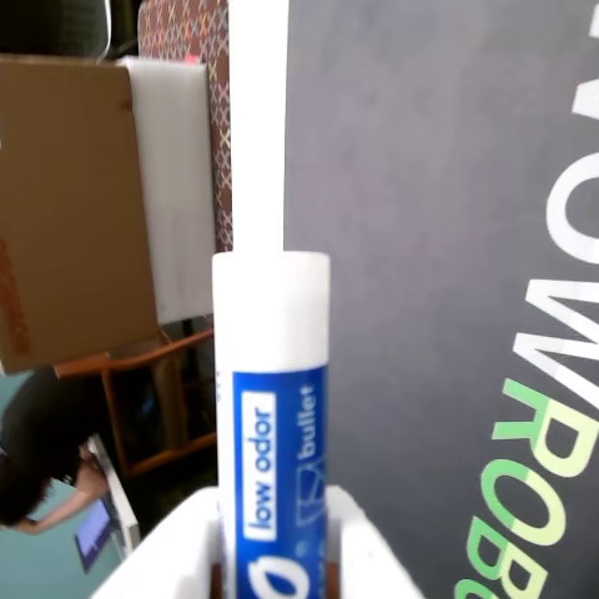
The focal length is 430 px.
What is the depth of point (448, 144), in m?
0.190
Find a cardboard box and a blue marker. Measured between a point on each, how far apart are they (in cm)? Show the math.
Cardboard box: pixel (45, 189), depth ≈ 52.4 cm
Blue marker: pixel (270, 413), depth ≈ 8.1 cm
Difference in the image plane ≈ 33.4 cm
Depth difference = 52.4 - 8.1 = 44.3 cm
Distance = √(difference in the image plane² + depth difference²) = √(33.4² + 44.3²) = 55.5 cm
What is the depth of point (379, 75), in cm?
21.1
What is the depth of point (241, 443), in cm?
8.2
